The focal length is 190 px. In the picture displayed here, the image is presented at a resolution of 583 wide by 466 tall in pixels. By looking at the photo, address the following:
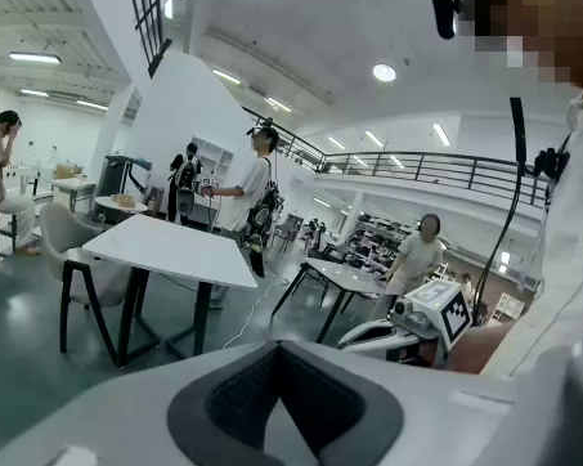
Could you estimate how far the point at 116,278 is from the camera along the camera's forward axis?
0.815 m

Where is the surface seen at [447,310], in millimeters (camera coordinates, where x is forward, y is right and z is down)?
(205, 204, 97)

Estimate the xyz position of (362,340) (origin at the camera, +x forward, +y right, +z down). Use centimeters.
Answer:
(24.8, 10.4, 15.3)

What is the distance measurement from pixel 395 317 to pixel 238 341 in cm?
144.2

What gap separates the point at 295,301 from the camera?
7.904ft

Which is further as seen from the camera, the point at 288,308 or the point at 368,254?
the point at 368,254

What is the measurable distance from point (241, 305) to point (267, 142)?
1633 millimetres

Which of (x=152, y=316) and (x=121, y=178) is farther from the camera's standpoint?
(x=121, y=178)

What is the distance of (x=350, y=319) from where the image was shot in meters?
2.353

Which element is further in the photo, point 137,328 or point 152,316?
point 152,316

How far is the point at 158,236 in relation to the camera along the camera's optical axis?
87.8 cm

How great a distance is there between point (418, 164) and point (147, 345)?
5709mm

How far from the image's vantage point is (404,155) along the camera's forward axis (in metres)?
4.688

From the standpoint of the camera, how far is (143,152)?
3180mm

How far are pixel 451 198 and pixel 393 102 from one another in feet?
10.852

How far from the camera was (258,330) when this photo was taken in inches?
62.65

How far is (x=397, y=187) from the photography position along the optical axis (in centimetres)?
442.6
